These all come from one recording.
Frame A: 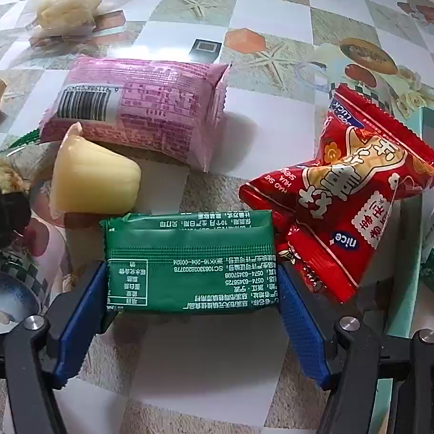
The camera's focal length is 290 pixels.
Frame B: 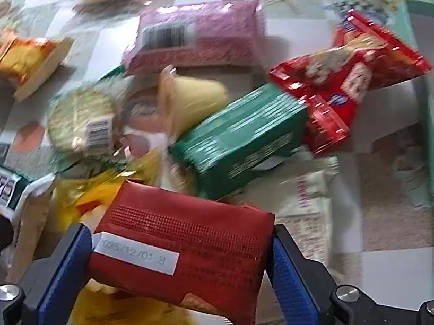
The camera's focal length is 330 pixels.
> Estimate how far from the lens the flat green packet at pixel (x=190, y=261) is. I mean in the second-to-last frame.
roughly 11 centimeters
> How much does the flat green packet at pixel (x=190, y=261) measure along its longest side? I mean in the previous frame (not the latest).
roughly 7 centimeters
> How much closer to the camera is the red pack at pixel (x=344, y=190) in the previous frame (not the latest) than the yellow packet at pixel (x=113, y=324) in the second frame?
3 centimeters
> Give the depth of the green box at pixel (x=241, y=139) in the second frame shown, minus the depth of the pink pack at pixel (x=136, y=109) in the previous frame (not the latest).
3 centimeters
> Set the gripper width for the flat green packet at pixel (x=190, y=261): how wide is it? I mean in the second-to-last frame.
roughly 4 centimeters
